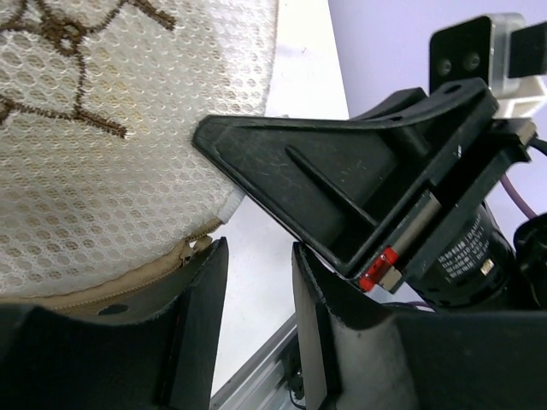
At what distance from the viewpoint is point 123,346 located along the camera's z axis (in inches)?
1.92

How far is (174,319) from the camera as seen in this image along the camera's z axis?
0.074 meters

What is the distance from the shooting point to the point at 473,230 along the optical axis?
0.507 ft

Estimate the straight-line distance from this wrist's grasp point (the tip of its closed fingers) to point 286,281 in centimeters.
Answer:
27.9

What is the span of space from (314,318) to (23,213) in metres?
0.084

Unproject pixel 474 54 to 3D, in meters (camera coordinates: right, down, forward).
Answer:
(0.105, -0.079, 0.171)

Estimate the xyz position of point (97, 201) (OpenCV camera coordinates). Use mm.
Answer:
(-55, -2, 104)

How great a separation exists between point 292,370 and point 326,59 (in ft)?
1.522

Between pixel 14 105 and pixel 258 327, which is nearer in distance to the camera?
pixel 14 105

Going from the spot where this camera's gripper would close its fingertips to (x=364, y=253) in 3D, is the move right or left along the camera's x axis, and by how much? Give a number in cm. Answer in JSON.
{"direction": "right", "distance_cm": 4.3}

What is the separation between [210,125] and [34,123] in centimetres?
5.4

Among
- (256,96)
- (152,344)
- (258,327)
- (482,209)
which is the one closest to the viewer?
(152,344)

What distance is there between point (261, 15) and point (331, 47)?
489mm

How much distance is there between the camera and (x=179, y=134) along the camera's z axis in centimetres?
11.8

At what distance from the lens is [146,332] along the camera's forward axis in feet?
0.189

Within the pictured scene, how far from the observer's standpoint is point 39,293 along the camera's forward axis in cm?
9.7

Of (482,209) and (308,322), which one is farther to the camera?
(482,209)

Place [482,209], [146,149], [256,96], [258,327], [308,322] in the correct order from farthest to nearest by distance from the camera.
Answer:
[258,327] → [482,209] → [256,96] → [146,149] → [308,322]

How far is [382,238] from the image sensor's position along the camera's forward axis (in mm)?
134

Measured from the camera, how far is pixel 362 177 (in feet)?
0.464

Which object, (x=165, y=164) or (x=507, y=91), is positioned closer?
(x=165, y=164)

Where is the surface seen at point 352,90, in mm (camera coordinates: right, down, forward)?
(152, -220, 630)

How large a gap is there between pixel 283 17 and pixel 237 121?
394mm

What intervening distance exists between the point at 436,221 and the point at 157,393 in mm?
119

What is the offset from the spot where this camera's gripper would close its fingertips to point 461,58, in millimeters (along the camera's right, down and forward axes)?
(108, -98, 28)

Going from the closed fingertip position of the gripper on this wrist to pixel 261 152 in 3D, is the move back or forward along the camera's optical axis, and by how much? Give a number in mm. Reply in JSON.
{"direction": "back", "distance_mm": 21}

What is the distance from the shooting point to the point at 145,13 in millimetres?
103
